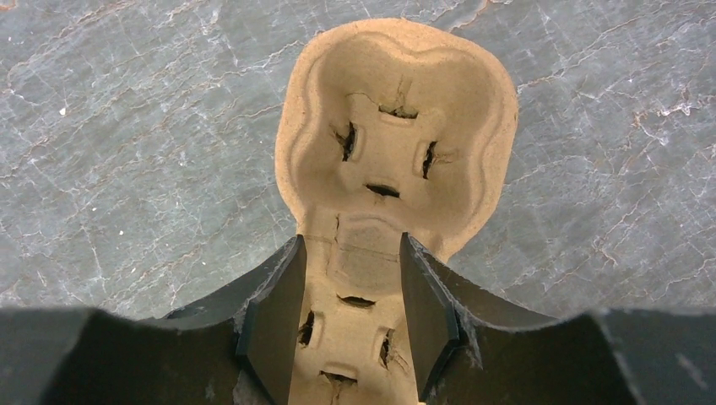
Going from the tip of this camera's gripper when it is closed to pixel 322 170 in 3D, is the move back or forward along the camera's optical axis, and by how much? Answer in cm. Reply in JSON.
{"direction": "forward", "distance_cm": 4.1}

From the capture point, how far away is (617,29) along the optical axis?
24.5 cm

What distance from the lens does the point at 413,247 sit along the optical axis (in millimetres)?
127

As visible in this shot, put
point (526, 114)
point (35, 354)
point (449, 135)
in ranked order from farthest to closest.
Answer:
point (526, 114) > point (449, 135) > point (35, 354)

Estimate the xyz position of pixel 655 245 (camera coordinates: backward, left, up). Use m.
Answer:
(-0.239, -0.198, -0.027)

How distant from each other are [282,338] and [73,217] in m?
0.240

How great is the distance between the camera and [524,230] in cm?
24.2

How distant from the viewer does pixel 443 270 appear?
10.5 centimetres

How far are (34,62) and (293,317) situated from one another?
0.289 meters

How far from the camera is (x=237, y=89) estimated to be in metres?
0.253

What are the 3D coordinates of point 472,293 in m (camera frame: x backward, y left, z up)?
(-0.088, -0.028, -0.022)

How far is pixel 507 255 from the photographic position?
9.54 inches

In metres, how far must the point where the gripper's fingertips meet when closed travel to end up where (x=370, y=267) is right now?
0.022

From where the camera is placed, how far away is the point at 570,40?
0.245 metres

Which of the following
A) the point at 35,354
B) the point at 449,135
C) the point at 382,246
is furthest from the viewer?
the point at 449,135

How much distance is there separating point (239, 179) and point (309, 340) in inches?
4.61

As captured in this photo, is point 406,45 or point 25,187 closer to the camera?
point 406,45

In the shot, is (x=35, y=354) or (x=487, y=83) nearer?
(x=35, y=354)

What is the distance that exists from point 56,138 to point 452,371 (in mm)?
308

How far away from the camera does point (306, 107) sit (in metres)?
0.169

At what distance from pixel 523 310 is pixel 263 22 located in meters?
0.252

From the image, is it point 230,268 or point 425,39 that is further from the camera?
point 230,268

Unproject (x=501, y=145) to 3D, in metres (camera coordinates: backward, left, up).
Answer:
(-0.166, -0.066, 0.027)

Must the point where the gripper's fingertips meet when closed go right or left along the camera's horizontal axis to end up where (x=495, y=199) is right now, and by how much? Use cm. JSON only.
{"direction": "right", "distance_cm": 6.5}

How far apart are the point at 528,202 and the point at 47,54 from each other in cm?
35.2

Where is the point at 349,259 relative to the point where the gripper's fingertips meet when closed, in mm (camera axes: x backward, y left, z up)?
(-16, 1, -9)

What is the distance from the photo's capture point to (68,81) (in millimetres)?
258
